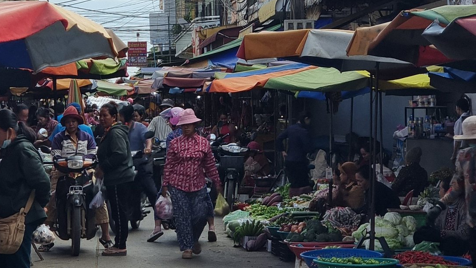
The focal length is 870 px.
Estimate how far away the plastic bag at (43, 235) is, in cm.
1146.1
